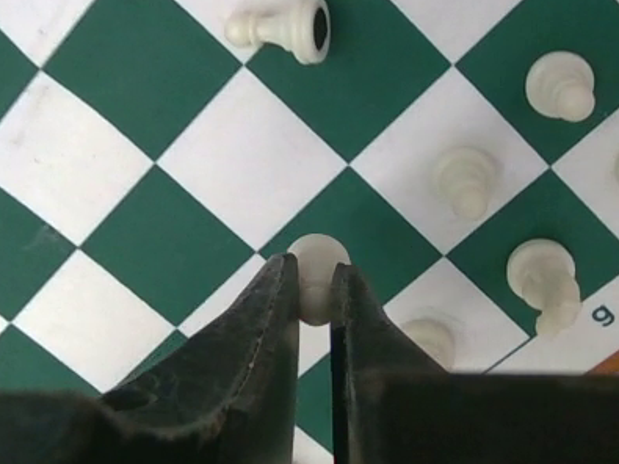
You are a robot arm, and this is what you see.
Of the two, point (328, 193) and point (312, 27), the farther is point (328, 193).
Relative to the camera, point (35, 290) sits at a depth of 20.5 cm.
Seen from the camera, point (278, 301) lies at a depth of 11.9 cm.
Of point (251, 66) and point (193, 315), nearest the camera position is point (251, 66).
Point (207, 402) is at a depth of 7.5 cm.
